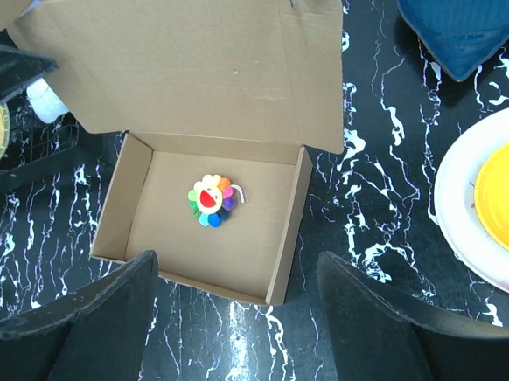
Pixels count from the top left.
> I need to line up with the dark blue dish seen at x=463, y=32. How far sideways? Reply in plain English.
Roughly 26.7 centimeters to the right for the dark blue dish.
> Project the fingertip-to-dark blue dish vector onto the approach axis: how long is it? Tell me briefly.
34.2 centimeters from the fingertips.
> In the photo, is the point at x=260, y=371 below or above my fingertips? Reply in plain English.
In the photo, the point at x=260, y=371 is below the fingertips.
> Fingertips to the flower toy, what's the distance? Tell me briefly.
31.5 centimeters in a straight line.
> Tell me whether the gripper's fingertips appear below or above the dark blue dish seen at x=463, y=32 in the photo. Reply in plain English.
In the photo, the gripper's fingertips are below the dark blue dish seen at x=463, y=32.
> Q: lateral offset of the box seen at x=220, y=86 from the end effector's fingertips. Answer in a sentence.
It comes to 1.8 centimeters to the left.
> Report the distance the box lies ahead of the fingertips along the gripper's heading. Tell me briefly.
About 24.9 centimeters along the axis.
